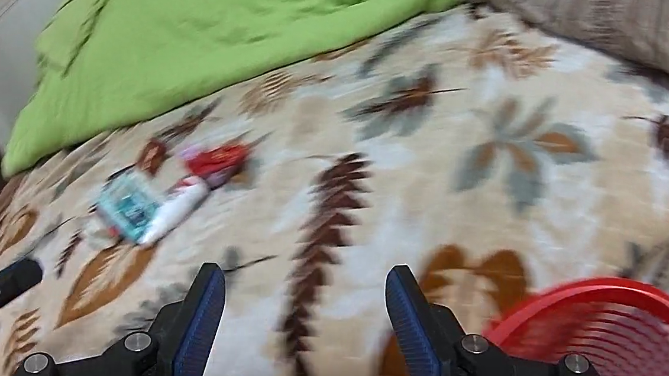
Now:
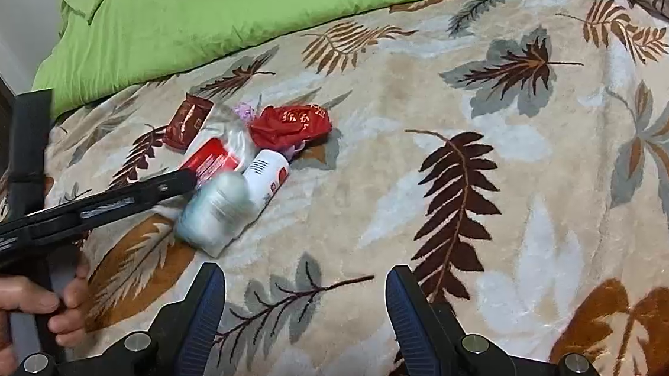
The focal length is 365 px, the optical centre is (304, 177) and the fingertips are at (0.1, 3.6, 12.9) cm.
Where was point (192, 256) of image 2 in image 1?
[151, 255]
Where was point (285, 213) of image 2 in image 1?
[218, 221]
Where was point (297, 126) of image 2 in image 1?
[225, 159]
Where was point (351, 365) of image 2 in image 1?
[258, 315]
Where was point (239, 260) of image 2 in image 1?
[185, 255]
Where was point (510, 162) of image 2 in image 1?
[382, 171]
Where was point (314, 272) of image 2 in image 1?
[234, 257]
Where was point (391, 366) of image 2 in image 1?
[285, 312]
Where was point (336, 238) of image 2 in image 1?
[252, 233]
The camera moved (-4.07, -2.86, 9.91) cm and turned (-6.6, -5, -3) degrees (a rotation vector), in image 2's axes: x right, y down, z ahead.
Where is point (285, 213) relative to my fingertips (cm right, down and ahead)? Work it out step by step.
Same point in image 1: (218, 221)
Lens distortion: small
Corrected for the turn = (218, 221) rotated by (6.6, 5, 3) degrees = (250, 175)
Shift in y = 175 - 213 = -38 px
Pixels from centre = 175 - 177 = -2 px
Depth = (focal length * move down - pixels from centre * move ahead) / shift = (365 * (-2.86) - (-2) * 9.91) / (-38) = (-1043.9 - (-19.82)) / (-38) = -1024.08 / (-38) = 26.9 cm
Right of the camera = (x - centre x) * depth / focal length = (285 - 304) * 26.9 / 365 = -1.4 cm
Down from the camera = (y - centre y) * depth / focal length = (213 - 177) * 26.9 / 365 = 2.7 cm
Offset = (right, down, depth) - fingertips = (-1.4, 2.7, 26.9) - (0.1, 3.6, 12.9) = (-1.5, -0.9, 14.0) cm
Would the fingertips close on that exact spot? no
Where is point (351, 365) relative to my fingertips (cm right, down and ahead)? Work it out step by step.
Same point in image 1: (258, 315)
Lens distortion: too large to triangulate
Depth: about 17.5 cm
Right of the camera: about 2.5 cm
Down from the camera: about 10.0 cm
Offset = (right, down, depth) - fingertips = (2.5, 10.0, 17.5) - (0.1, 3.6, 12.9) = (2.4, 6.4, 4.6) cm
Would the fingertips close on that exact spot? no
